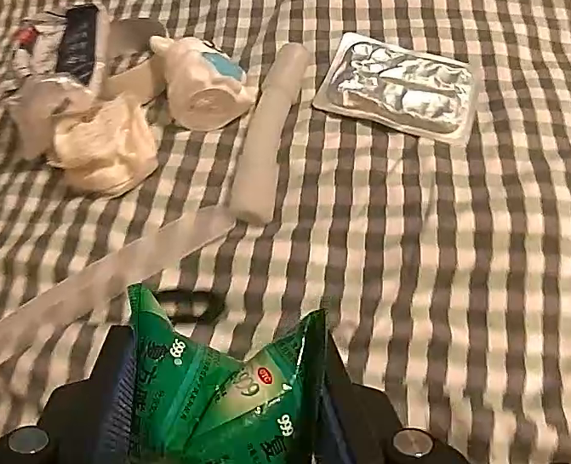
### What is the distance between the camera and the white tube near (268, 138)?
~0.299 meters

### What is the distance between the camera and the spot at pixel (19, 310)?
~0.256 meters

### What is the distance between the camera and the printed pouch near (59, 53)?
~0.304 meters

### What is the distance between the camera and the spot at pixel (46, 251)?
~0.274 meters

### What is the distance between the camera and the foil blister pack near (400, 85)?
~0.299 meters

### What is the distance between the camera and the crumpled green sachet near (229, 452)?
~0.097 meters

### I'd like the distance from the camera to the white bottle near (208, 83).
~0.284 meters

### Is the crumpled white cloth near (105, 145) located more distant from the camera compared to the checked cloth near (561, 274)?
yes

